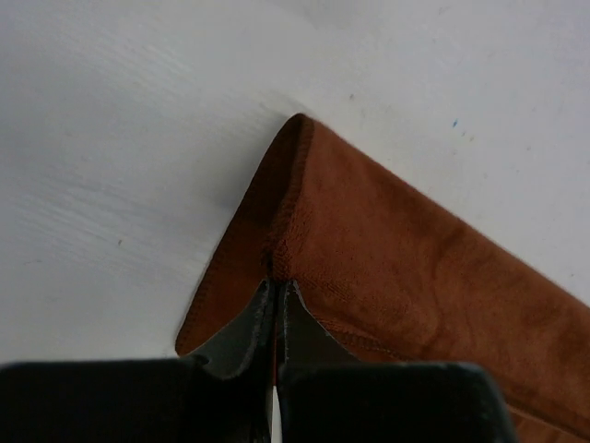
Let me check the distance from the surface at (449, 285) to the surface at (541, 294).
Answer: 96 mm.
For the log: distance between the surface at (337, 166) and the surface at (516, 63)?
Answer: 157 mm.
Measure the surface at (307, 17) to the surface at (235, 213), straight line.
Answer: 119 mm.
